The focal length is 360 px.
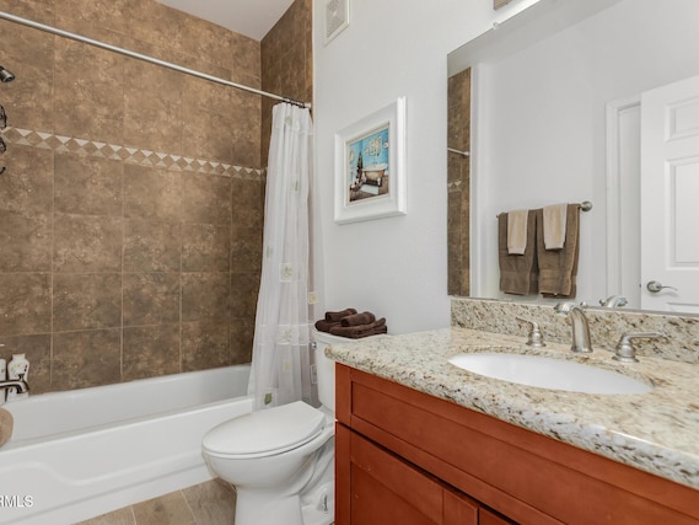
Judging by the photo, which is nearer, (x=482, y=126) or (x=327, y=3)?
(x=482, y=126)

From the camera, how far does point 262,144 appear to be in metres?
2.78

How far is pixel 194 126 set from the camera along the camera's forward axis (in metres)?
2.48

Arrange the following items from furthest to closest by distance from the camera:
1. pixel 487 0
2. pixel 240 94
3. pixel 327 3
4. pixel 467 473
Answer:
pixel 240 94
pixel 327 3
pixel 487 0
pixel 467 473

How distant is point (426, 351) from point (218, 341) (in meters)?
2.00

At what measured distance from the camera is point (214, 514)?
1.57 meters

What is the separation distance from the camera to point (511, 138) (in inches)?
47.2

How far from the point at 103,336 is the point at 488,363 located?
2213 millimetres

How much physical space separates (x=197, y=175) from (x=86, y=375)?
56.2 inches

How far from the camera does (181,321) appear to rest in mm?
2420

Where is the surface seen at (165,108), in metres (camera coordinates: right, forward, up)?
(-1.22, 2.37, 1.02)

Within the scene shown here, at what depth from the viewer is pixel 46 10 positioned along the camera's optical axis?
2.01 meters

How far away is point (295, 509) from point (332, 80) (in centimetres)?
208

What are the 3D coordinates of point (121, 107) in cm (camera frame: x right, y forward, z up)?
(-142, 222, 96)

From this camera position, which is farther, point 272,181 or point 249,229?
point 249,229

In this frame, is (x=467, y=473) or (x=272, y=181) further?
(x=272, y=181)

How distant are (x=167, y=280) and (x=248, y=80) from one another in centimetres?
162

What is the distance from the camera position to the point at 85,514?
4.91 ft

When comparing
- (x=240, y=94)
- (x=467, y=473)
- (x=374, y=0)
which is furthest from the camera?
(x=240, y=94)

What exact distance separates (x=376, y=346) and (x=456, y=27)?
1.19 meters

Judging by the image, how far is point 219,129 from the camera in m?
2.59

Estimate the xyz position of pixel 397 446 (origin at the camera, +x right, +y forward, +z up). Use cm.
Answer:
(10, 80, -41)

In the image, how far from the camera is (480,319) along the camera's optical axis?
1.25 metres
